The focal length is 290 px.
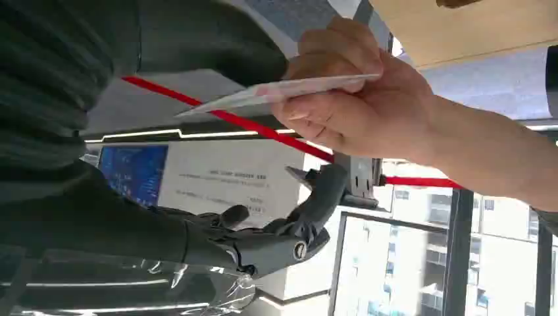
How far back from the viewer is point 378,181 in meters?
1.526

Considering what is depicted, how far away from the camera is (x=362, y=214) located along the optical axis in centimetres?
365.8

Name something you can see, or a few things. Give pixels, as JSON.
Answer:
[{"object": "thin white card", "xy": [283, 92]}]
